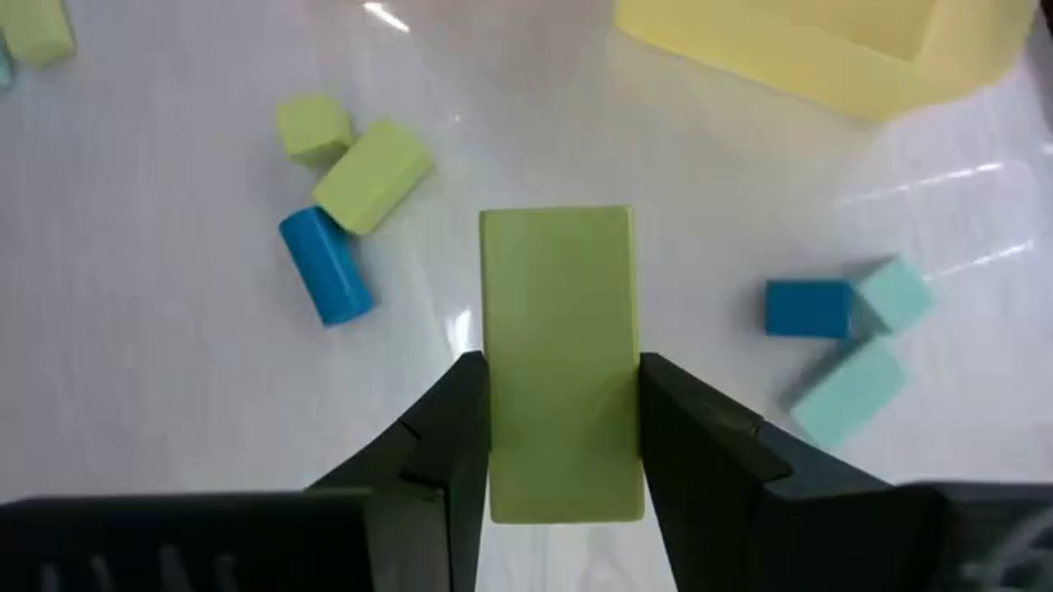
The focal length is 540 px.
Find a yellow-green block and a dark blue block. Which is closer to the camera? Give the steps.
Yellow-green block: at (560, 329), depth ≈ 10.6 cm
Dark blue block: at (323, 262), depth ≈ 28.6 cm
Depths: 10.6 < 28.6
Closer to the camera: yellow-green block
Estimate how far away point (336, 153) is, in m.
0.301
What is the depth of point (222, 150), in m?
0.323
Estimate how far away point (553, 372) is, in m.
0.106
